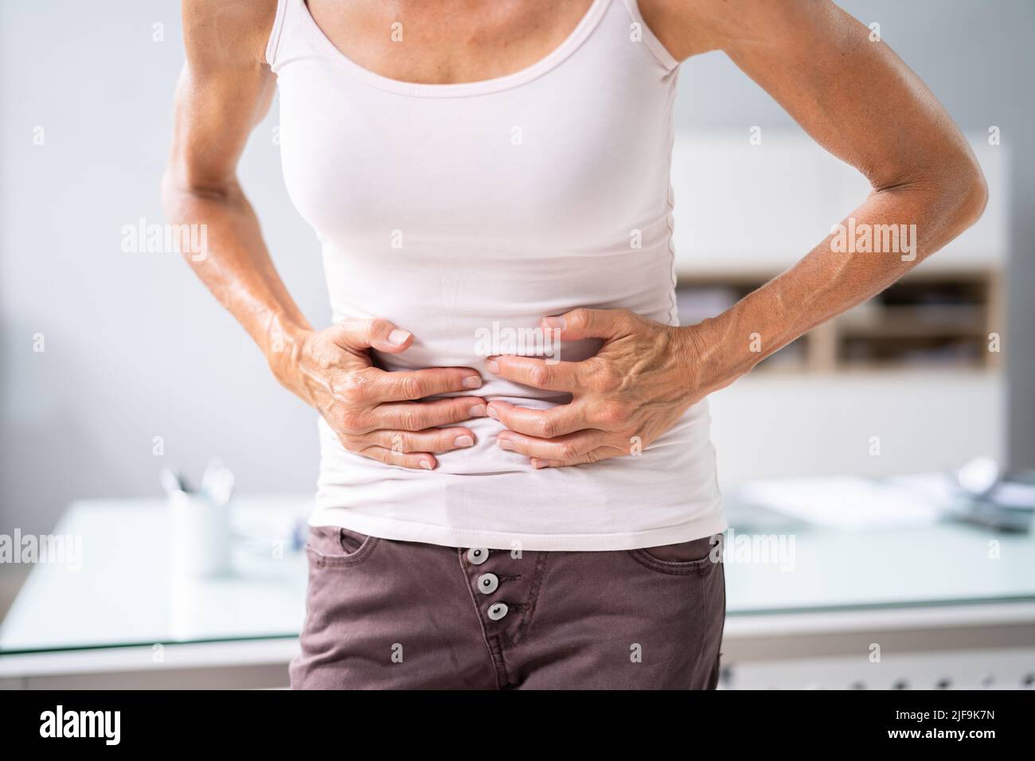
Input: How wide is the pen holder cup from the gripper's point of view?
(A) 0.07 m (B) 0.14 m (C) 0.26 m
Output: A
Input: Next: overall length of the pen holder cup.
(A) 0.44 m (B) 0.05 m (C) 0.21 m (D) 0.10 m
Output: D
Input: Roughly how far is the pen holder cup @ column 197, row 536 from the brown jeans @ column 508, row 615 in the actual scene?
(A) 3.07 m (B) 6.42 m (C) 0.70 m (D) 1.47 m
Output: C
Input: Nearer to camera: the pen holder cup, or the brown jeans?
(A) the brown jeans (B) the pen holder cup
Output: A
